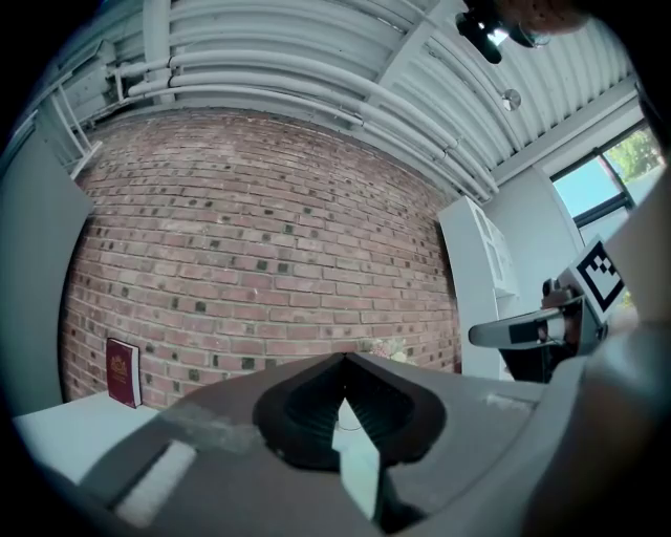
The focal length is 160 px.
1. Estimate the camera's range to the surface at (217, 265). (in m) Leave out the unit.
0.484
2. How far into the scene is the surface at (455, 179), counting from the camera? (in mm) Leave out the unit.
1335
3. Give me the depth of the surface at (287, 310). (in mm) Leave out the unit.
543
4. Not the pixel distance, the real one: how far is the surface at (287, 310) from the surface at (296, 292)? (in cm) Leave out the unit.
7.7
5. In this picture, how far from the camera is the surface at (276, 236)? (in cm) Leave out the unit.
60.2
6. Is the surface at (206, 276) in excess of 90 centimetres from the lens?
No.
